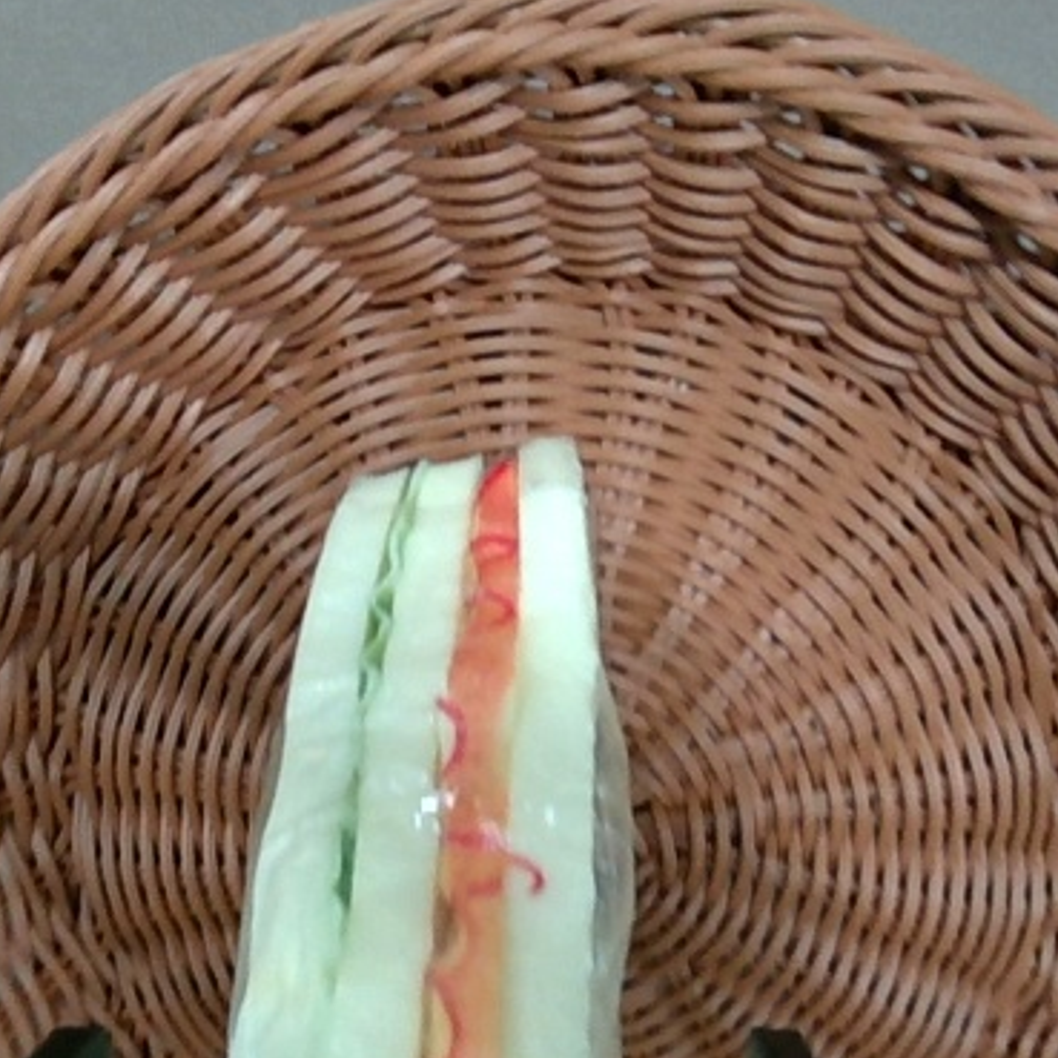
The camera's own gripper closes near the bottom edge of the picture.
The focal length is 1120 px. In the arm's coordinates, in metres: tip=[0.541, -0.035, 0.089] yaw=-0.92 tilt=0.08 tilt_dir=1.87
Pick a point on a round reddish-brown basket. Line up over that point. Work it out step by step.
Round reddish-brown basket: pixel (1007, 635)
Spot straight below the gripper: (438, 1050)
Error right in the picture ~ 0.104 m
Error up in the picture ~ 0.054 m
Picture right, in the arm's axes = (cos(yaw), sin(yaw)) = (cos(-0.92), sin(-0.92)) = (0.606, -0.796)
Picture up, in the arm's axes = (-sin(yaw), cos(yaw)) = (0.796, 0.606)
Move = error right * picture right + error up * picture up = 0.104 * (0.606, -0.796) + 0.054 * (0.796, 0.606) = (0.106, -0.050) m
Goal = tip + move = (0.541, -0.035) + (0.106, -0.050) = (0.647, -0.085) m
Length of the move = sqrt(0.106**2 + (-0.050)**2) = 0.117 m
Lined up before the move (within 0.02 m)? 0.117 >= 0.02, so no
